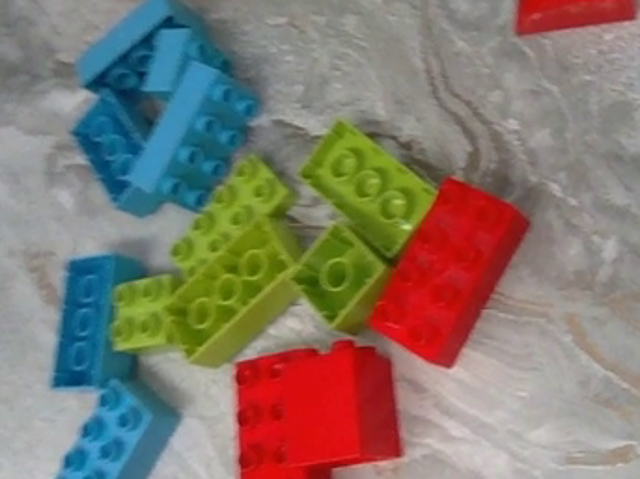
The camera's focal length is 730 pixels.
(1) Please report the distance between the lens and the red block seen at x=458, y=252.
Options: 12.8 cm | 26.2 cm
Solution: 26.2 cm
(2) I'm curious how wide the red block seen at x=458, y=252 is.
Options: 1.9 cm | 3.6 cm
Solution: 3.6 cm
(3) How long does the red block seen at x=458, y=252 measure from end to end?
Options: 10.5 cm | 6.1 cm
Solution: 6.1 cm
